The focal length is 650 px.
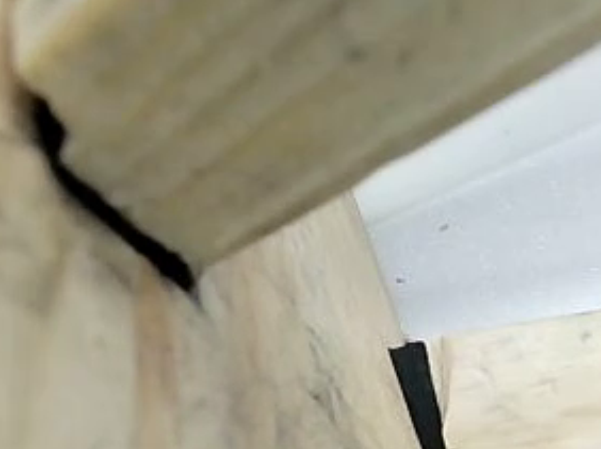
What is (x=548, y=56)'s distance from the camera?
4.3 centimetres

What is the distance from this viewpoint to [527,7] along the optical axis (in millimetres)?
39

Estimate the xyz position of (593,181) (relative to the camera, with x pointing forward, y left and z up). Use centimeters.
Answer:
(20.8, -9.3, 1.3)

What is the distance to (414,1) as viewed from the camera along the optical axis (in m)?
0.038

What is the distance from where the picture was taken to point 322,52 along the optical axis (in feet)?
0.133

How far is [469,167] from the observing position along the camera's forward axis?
0.225 meters

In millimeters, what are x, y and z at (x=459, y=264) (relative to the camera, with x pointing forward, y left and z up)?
(209, -52, -13)

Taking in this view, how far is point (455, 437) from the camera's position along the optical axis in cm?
12.9

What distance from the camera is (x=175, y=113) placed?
4.1cm

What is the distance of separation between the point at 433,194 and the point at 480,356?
0.305 feet

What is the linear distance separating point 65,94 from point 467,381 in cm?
11.6

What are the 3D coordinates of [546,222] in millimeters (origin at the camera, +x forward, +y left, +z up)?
(207, -78, 0)

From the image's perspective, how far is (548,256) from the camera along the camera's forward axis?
0.662 feet

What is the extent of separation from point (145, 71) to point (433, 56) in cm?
1.7

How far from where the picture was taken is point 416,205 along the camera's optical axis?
0.224 metres
